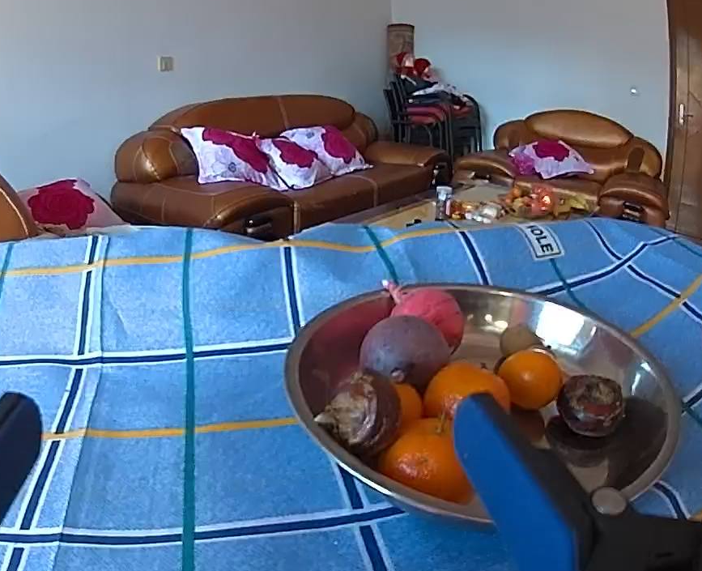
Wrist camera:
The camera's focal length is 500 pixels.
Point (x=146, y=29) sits 239.6 cm from the camera.
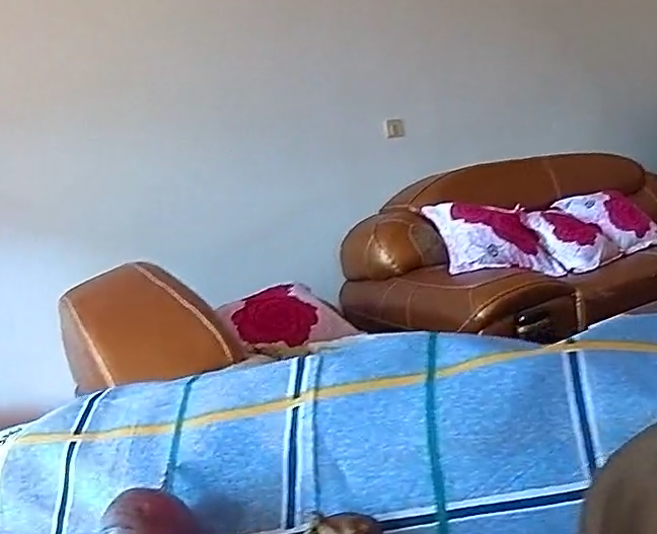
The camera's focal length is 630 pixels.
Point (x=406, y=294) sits 236.2 cm from the camera.
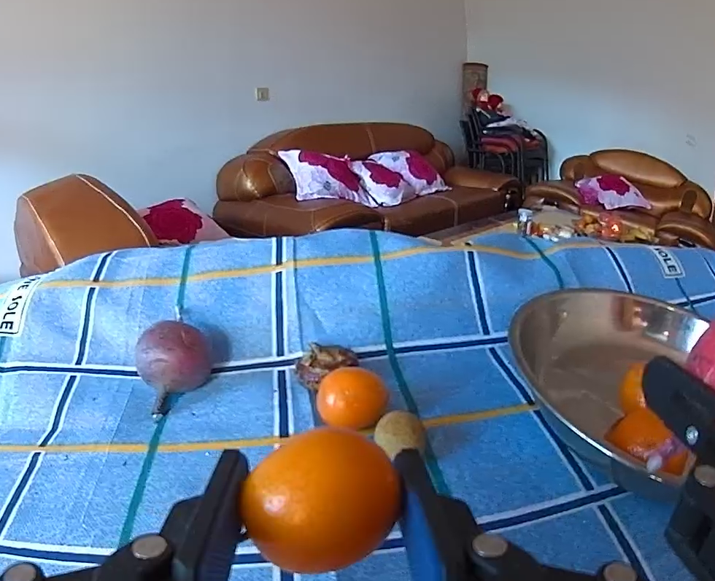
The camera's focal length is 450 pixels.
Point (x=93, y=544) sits 15.7 cm from the camera.
